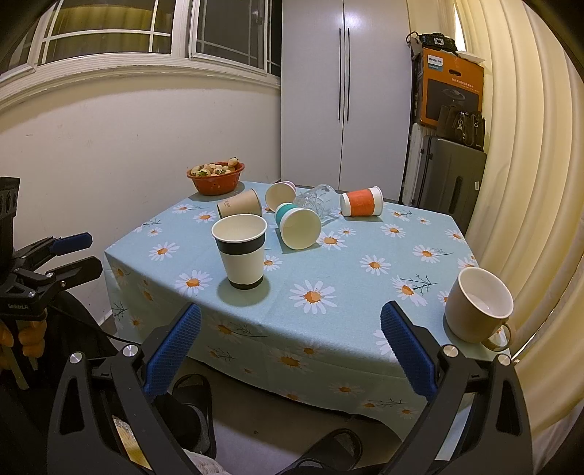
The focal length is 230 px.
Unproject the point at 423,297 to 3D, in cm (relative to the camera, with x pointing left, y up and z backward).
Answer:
(-20.9, -8.4, -29.5)

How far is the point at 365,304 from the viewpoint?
11.55 inches

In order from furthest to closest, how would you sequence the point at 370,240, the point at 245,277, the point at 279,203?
1. the point at 279,203
2. the point at 370,240
3. the point at 245,277

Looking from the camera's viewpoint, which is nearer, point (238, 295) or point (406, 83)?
point (238, 295)

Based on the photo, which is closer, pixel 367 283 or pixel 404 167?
pixel 367 283

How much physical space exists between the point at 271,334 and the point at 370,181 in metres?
1.646

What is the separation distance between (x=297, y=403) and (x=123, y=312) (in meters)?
0.518

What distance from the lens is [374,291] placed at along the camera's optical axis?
12.40 inches

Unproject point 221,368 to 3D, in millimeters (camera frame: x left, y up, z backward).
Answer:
(143, -265, -408)

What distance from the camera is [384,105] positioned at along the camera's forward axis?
4.272 feet

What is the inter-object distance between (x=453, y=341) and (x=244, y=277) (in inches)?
12.13

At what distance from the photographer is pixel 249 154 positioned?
141.4 centimetres

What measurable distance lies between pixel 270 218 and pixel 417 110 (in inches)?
55.57

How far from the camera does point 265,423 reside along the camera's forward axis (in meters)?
0.456

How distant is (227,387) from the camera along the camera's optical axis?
1.795ft

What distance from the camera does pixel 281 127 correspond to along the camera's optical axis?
1666mm

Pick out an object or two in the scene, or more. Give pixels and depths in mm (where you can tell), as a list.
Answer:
- orange-banded cup (361, 202): 493 mm
- teal-banded cup (298, 227): 390 mm
- beige mug (478, 305)
- clear glass (319, 201)
- kraft cup (239, 205): 467 mm
- pink cup (280, 196): 518 mm

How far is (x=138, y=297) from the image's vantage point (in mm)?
382
